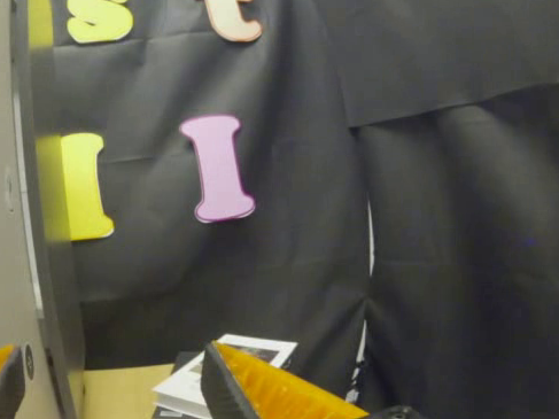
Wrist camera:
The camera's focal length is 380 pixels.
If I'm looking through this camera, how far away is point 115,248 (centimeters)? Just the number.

78

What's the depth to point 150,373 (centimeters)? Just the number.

75

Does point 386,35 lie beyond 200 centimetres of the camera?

no

